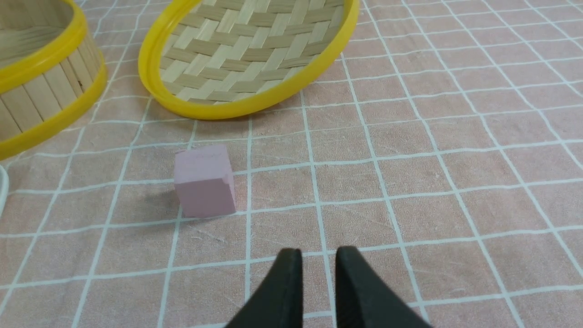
Q1. In this image, is the pink cube narrower than 20 millimetres? Return JSON.
A1. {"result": false}

Q2. How far from the camera would you say the pink cube is (mm)? Return JSON.
A2. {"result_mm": 265}

